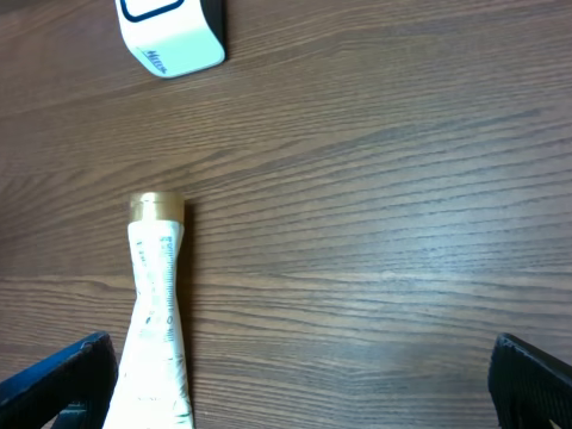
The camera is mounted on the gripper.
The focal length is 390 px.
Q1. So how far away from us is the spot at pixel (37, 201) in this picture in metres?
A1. 0.459 meters

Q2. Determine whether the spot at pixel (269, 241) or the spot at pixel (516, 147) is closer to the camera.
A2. The spot at pixel (516, 147)

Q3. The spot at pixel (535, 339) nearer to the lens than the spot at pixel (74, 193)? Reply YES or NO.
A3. YES

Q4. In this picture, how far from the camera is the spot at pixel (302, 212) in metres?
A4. 0.335 meters

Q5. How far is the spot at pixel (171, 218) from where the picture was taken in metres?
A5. 0.337 meters

